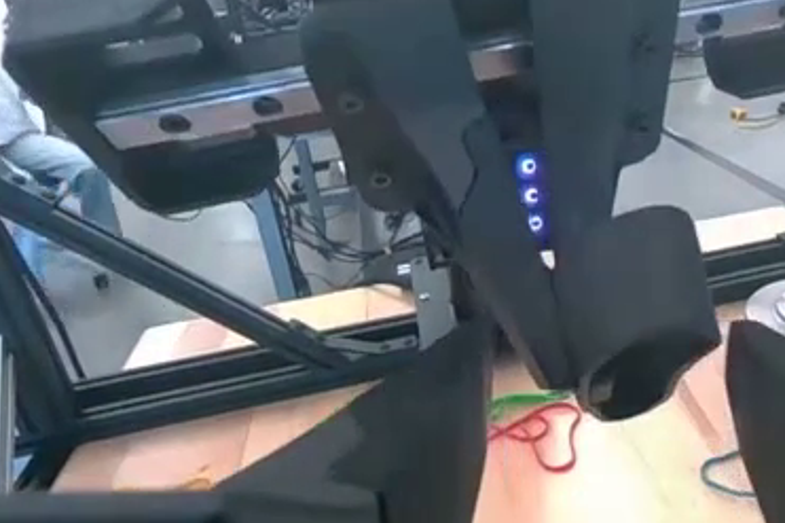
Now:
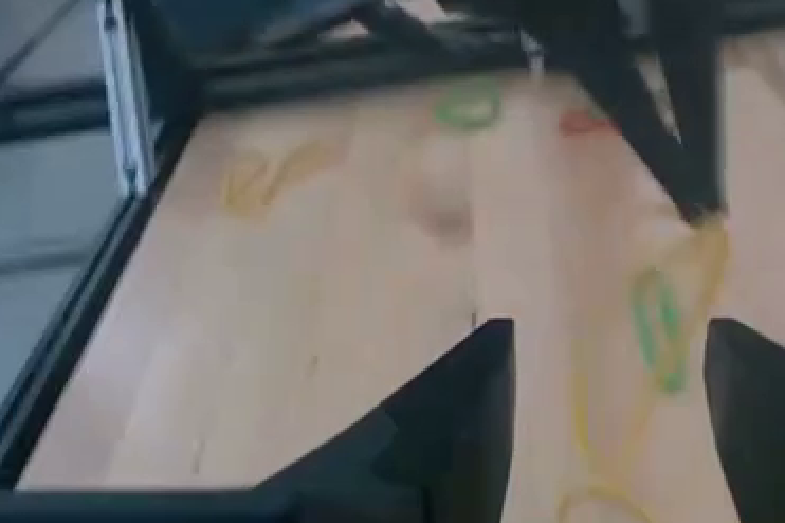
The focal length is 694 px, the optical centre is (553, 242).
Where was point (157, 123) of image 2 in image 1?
[23, 458]
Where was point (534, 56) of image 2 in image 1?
[435, 352]
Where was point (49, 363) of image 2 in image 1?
out of view
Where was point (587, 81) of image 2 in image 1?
moved
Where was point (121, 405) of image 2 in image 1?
out of view
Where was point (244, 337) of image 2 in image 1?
out of view
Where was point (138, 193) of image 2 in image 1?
out of view
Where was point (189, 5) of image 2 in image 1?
moved
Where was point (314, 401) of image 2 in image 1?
out of view
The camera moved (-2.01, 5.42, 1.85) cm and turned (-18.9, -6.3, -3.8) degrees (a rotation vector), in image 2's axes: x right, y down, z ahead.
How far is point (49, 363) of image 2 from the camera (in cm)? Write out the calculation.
Match in image 1: out of view, so can't triangulate
Depth by eye ≈ 38.5 cm
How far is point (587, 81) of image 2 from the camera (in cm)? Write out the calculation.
Match in image 1: it moved, so can't triangulate
Depth by eye ≈ 15.5 cm
